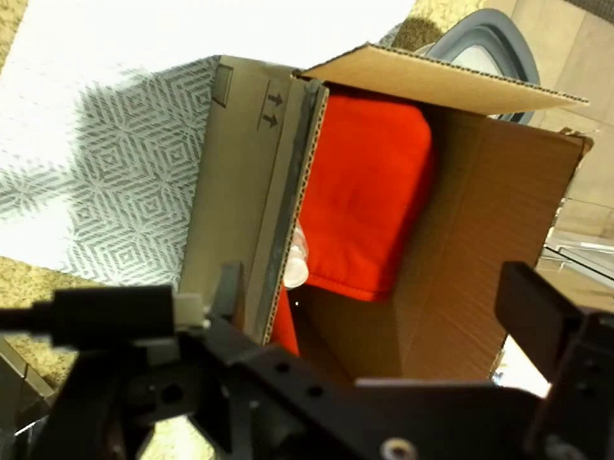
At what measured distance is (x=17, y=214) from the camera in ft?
1.563

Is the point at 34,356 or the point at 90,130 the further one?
the point at 34,356

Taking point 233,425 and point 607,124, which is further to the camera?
point 607,124

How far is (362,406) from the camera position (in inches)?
3.22

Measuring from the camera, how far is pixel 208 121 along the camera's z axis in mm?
519

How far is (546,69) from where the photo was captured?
1.902 metres

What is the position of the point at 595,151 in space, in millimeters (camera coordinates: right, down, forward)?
(1310, -359, 2209)

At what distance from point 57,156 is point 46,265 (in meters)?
0.126

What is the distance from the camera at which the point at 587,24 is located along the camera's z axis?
1.915m

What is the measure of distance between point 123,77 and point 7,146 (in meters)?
0.133

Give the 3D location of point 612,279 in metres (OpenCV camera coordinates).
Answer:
(1.080, 0.176, 1.724)

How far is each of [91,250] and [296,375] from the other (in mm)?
498

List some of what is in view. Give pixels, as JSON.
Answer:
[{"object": "clear bottle", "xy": [296, 268]}]

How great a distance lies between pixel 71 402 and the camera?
0.086 metres

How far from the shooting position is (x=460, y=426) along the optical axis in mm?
87

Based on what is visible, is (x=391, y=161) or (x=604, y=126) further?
(x=604, y=126)

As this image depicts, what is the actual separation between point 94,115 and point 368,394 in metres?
0.470

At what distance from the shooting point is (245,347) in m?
0.104
